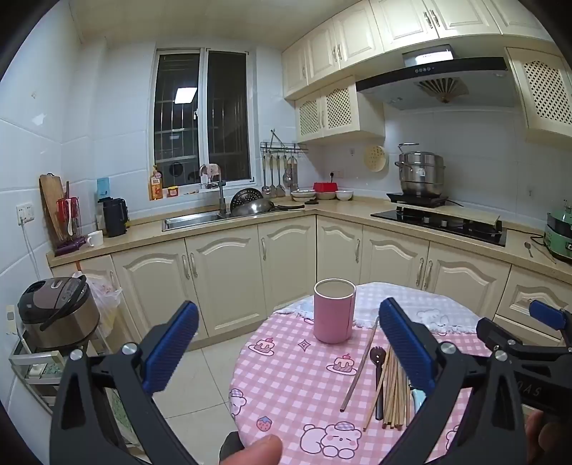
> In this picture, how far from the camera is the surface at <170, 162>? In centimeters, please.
149
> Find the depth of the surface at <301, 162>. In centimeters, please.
200
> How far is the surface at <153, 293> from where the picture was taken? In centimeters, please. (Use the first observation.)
102
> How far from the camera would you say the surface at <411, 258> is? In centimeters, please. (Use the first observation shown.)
92
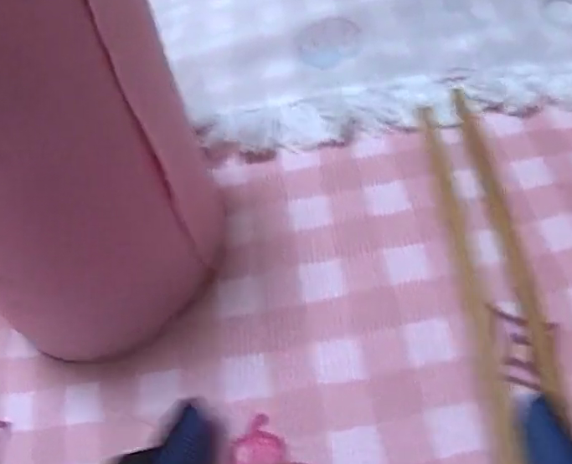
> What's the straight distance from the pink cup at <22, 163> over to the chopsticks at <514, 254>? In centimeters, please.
13
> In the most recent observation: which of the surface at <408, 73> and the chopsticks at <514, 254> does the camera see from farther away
surface at <408, 73>
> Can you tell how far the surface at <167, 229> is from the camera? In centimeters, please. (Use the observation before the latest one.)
111
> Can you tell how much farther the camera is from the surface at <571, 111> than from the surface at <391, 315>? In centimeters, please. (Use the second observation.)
3
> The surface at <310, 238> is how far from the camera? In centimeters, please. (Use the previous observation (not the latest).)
151
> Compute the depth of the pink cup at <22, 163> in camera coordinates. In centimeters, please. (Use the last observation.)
8
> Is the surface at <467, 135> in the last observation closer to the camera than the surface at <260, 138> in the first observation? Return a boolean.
True
